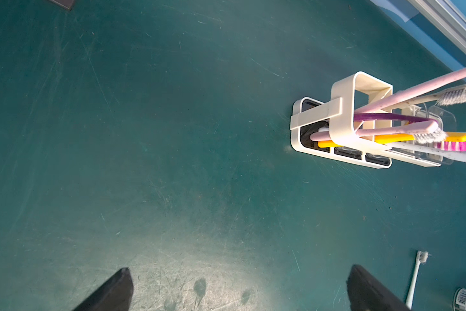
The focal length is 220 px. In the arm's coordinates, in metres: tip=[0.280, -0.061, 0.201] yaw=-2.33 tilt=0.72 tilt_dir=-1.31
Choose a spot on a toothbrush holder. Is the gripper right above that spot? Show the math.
Toothbrush holder: at (316, 112)
Where the gripper would land: (175, 211)
Offset right in the picture ≈ 0.171 m
Offset up in the picture ≈ 0.118 m
Picture right, in the arm's axes = (cos(yaw), sin(yaw)) = (cos(-2.33), sin(-2.33)) = (-0.688, -0.725)
Picture up, in the arm's axes = (-sin(yaw), cos(yaw)) = (0.725, -0.688)
Move = offset right * picture right + offset up * picture up = 0.171 * (-0.688, -0.725) + 0.118 * (0.725, -0.688) = (-0.032, -0.205) m
New position = tip + move = (0.280, -0.061) + (-0.032, -0.205) = (0.248, -0.266) m
Distance to move = sqrt((-0.032)^2 + (-0.205)^2) = 0.207 m
Lined up (within 0.02 m)? 0.207 >= 0.02, so no
